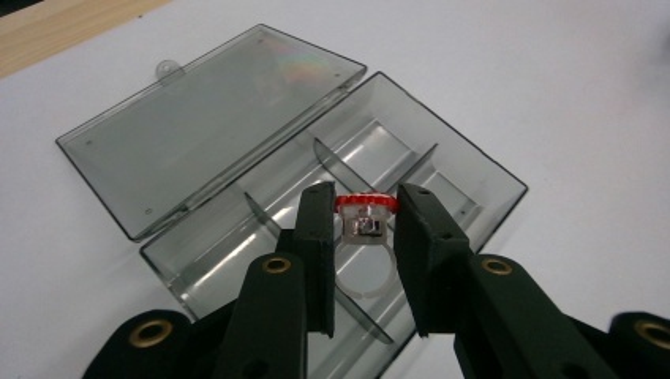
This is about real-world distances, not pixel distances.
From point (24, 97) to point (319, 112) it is 220 mm.
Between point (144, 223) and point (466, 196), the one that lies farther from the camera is point (466, 196).
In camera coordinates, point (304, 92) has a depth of 235 mm.
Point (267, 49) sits 275 mm from the camera.
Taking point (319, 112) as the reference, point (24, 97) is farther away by 33 mm.
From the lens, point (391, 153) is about 257 mm away.
